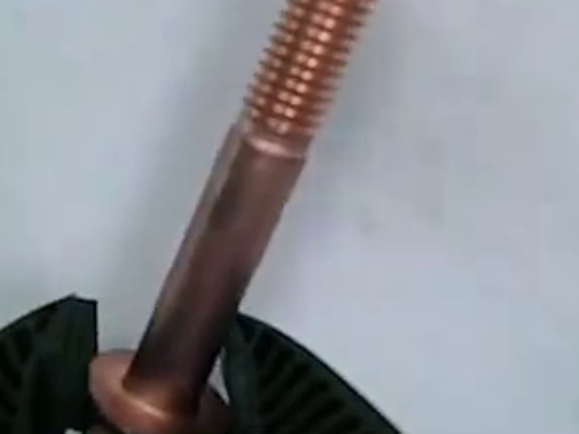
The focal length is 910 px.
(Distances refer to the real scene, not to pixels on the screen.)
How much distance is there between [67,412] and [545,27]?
78 mm

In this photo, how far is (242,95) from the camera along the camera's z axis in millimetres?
128

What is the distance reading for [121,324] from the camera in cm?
14.1

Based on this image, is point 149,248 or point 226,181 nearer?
point 226,181

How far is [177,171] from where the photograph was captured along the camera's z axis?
132mm

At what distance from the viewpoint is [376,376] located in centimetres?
13.6

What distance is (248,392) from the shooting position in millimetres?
110

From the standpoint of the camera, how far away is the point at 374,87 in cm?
12.5

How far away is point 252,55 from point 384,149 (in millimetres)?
22

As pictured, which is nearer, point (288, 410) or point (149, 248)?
point (288, 410)

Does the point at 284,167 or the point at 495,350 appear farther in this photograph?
the point at 495,350

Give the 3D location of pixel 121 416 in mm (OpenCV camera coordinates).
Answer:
(-21, 26, 115)

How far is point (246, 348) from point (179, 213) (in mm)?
27

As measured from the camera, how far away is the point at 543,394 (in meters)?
0.13

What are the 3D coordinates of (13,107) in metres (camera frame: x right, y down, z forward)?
(-0.042, -0.017, 0.134)

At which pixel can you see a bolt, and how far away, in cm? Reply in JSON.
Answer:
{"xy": [292, 105], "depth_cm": 10.6}

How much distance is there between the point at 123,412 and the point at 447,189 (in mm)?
53

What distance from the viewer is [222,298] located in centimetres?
11.4
